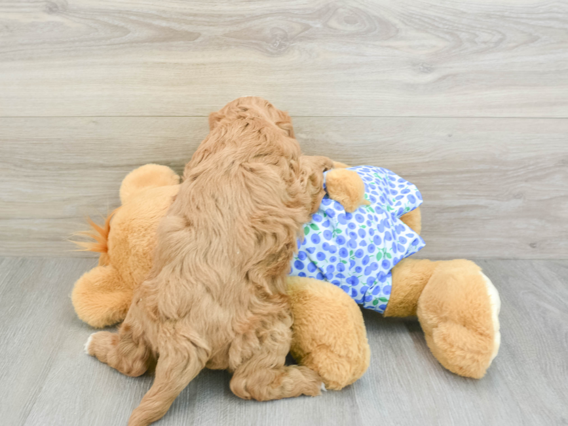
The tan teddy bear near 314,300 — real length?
0.400 m
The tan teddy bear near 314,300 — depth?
0.544 m
